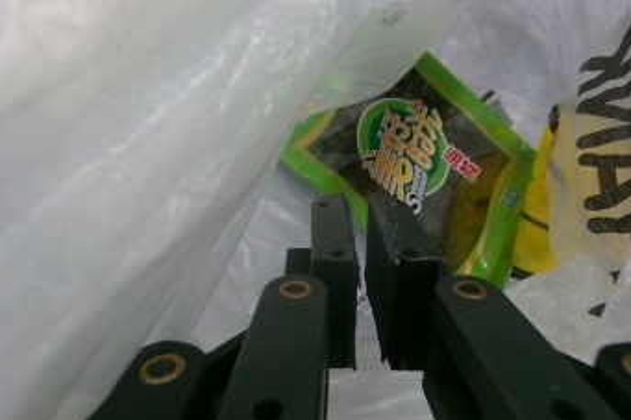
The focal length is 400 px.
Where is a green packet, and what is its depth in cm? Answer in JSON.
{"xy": [419, 143], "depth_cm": 19.7}
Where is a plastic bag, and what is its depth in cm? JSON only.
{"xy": [115, 106], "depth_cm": 16.4}
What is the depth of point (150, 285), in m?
0.151
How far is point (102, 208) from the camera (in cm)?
14.7
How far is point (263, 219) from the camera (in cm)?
17.6
